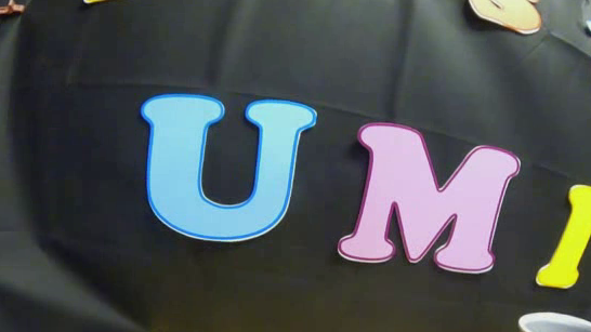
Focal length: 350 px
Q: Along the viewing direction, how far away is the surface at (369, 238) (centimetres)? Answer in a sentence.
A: Along the camera's viewing axis, the surface at (369, 238) is 61.8 cm out.
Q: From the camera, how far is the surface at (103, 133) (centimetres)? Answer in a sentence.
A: The surface at (103, 133) lies at roughly 60.9 cm from the camera.
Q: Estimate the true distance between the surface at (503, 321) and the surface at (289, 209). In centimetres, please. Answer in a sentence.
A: The actual distance between the surface at (503, 321) and the surface at (289, 209) is close to 57.3 cm.
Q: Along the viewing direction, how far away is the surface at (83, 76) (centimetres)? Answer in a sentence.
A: In camera coordinates, the surface at (83, 76) has a depth of 59.6 cm.
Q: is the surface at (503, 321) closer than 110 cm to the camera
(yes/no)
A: yes
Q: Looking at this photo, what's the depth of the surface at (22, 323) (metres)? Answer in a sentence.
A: Along the camera's viewing axis, the surface at (22, 323) is 0.486 m out.
